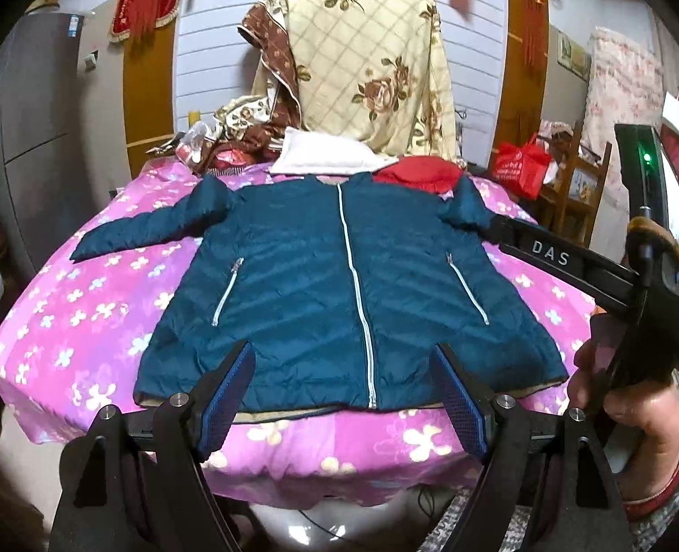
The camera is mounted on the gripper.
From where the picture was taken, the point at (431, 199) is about 67.4 centimeters away.
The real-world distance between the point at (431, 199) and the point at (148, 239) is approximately 69.2 centimeters.
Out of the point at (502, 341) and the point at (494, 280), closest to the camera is the point at (502, 341).
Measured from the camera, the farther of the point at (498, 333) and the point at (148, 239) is the point at (148, 239).
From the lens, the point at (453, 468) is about 22.7 centimeters away.
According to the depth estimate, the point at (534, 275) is 49.4 centimeters from the camera.
